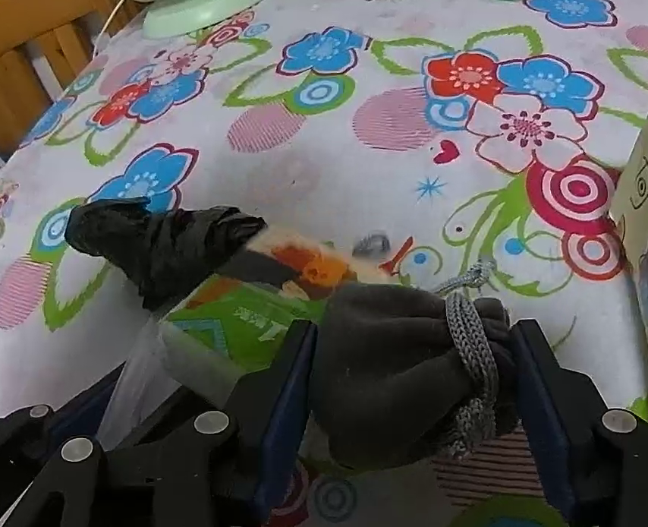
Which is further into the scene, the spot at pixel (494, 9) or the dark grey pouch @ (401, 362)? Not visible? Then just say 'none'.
the spot at pixel (494, 9)
